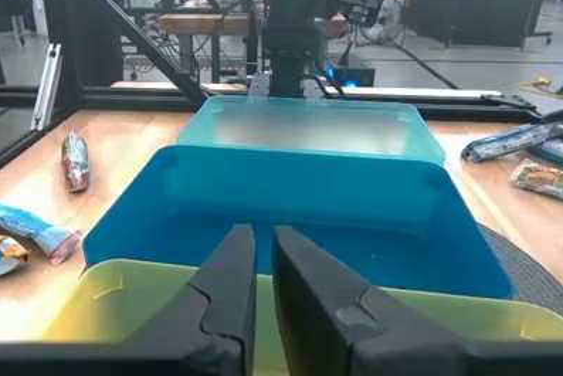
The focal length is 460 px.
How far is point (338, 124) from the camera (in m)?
0.501
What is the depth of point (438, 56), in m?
4.996
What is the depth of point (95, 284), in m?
0.265
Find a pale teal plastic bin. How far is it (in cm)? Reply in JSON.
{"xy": [368, 128], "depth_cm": 48.4}
